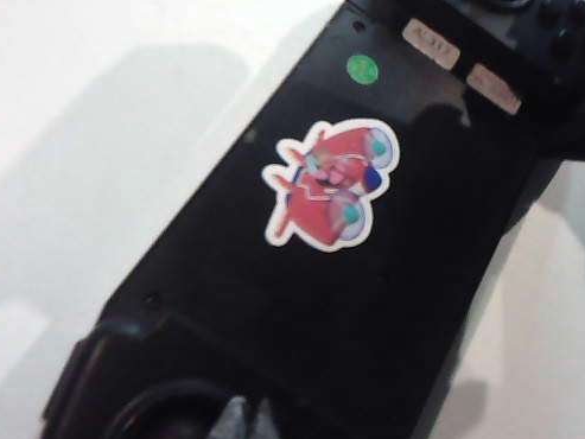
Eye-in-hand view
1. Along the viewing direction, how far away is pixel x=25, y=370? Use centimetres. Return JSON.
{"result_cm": 14}
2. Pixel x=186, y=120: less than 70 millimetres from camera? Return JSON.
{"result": false}
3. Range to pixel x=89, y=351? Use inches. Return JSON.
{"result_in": 4}
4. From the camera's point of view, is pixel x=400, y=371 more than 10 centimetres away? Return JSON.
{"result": true}
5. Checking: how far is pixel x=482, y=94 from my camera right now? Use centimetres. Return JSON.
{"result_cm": 16}
